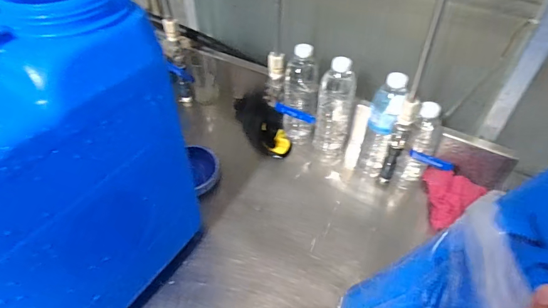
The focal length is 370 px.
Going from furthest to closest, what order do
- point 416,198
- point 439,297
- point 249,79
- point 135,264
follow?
1. point 249,79
2. point 416,198
3. point 135,264
4. point 439,297

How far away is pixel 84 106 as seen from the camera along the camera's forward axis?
1.149 feet

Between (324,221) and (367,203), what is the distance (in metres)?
0.100

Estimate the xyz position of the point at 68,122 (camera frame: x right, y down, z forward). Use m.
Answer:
(-0.190, -0.029, 0.341)

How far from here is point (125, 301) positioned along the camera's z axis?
508 mm

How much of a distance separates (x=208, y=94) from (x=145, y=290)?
470 mm

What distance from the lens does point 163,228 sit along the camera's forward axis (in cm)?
51.7

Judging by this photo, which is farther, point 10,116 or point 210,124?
point 210,124

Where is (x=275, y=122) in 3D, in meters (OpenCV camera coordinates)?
(0.003, -0.067, 0.781)

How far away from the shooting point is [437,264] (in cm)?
31.5

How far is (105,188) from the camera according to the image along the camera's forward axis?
0.396 meters

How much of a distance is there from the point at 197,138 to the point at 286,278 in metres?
0.452

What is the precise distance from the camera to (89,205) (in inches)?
15.17

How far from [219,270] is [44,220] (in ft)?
1.031

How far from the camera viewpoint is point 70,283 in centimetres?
40.3

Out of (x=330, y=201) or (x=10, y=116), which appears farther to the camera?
(x=330, y=201)

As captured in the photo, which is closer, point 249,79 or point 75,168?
point 75,168

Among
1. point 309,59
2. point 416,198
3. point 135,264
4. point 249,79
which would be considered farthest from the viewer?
point 249,79

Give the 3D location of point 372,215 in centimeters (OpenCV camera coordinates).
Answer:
(20.8, 13.0, 78.1)

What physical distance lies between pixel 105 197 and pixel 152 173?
0.226ft

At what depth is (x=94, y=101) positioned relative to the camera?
35.8 centimetres

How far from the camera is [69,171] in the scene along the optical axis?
358 mm

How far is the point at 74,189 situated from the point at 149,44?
170 mm
